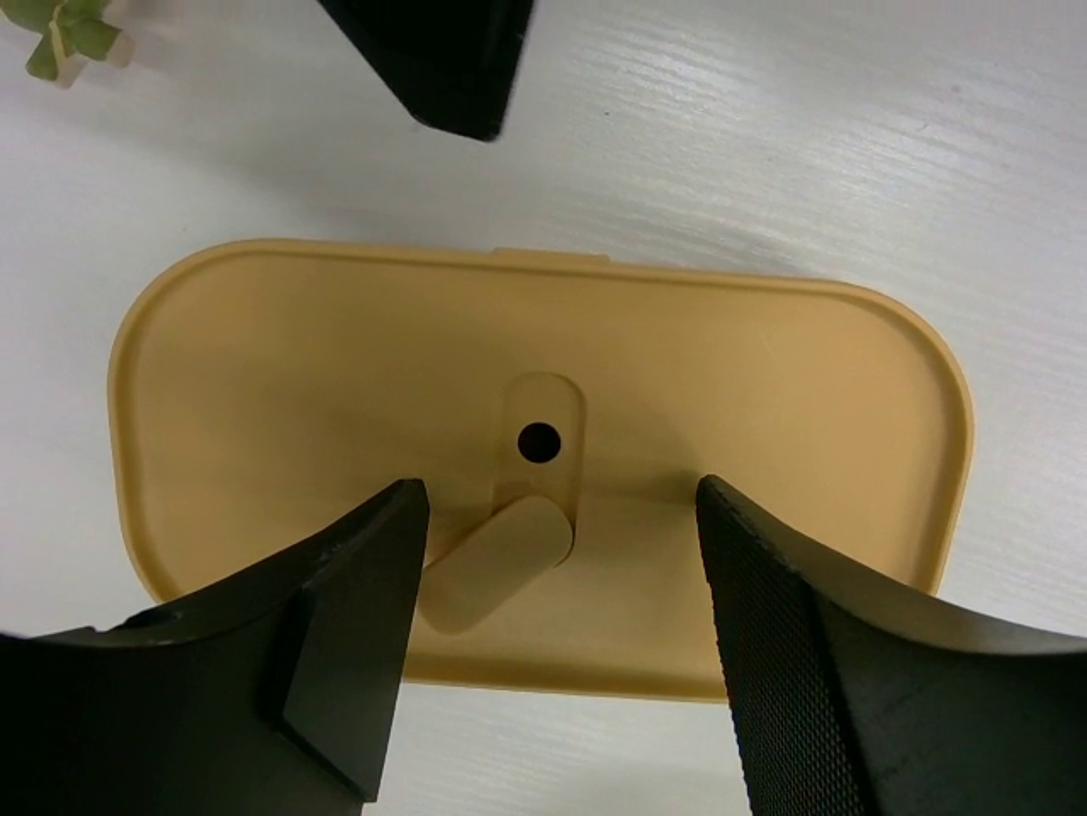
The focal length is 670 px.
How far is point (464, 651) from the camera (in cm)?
15.9
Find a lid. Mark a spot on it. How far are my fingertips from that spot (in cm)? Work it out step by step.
Where the fingertips would meet: pixel (556, 494), depth ≈ 14.9 cm
Lid: pixel (292, 374), depth ≈ 14.1 cm
Ahead = object depth − fingertip depth = 14.1 − 14.9 = -0.8 cm
Right of the fingertips ≈ -5.6 cm
Down from the fingertips ≈ -2.6 cm
Distance = √(ahead² + right² + down²) = √((-0.8)² + (-5.6)² + (-2.6)²) = 6.2 cm
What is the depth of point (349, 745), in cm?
10.0
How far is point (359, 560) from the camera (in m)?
0.10
